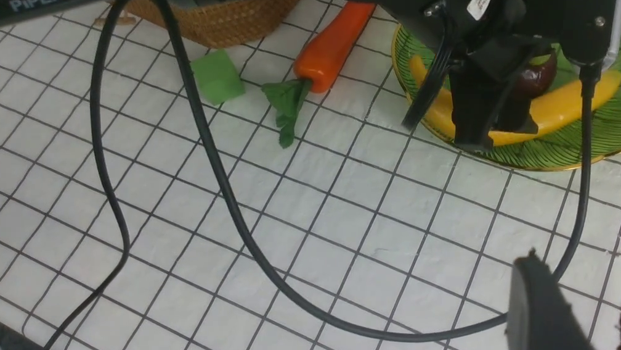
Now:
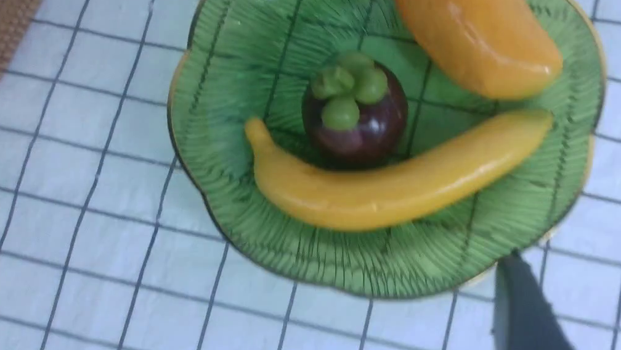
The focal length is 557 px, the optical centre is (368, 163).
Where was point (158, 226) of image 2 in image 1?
[364, 122]
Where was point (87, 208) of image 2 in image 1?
[321, 106]
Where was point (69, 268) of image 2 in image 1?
[304, 139]
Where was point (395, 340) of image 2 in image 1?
[519, 210]
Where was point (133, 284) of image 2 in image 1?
[344, 154]
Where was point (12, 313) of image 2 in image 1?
[263, 160]
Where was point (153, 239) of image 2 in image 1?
[360, 129]
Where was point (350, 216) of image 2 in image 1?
hidden
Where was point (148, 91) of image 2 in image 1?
[370, 43]
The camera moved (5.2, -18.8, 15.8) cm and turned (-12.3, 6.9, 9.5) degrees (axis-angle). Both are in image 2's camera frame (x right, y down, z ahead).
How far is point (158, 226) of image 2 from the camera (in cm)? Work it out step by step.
Match in image 1: (364, 122)
Lens distortion: small
With the camera's turn undone = (364, 122) rotated by (12.3, -6.9, -9.5) degrees = (278, 4)
Disparity in y = 4 − 226 = -222 px
Pixels from centre = 4 − 163 = -159 px
Depth = (focal length × move down − pixels from centre × move ahead) ÷ disparity = (557 × (-18.8) − (-159) × 15.8) ÷ (-222) = (-10471.6 − (-2512.2)) ÷ (-222) = -7959.4 ÷ (-222) = 35.9 cm
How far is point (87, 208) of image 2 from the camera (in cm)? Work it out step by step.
Match in image 1: (321, 106)
Lens distortion: small
With the camera's turn undone = (321, 106) rotated by (12.3, -6.9, -9.5) degrees = (229, -6)
Disparity in y = -6 − 208 = -214 px
Pixels from centre = -6 − 163 = -169 px
Depth = (focal length × move down − pixels from centre × move ahead) ÷ disparity = (557 × (-18.8) − (-169) × 15.8) ÷ (-214) = (-10471.6 − (-2670.2)) ÷ (-214) = -7801.4 ÷ (-214) = 36.5 cm
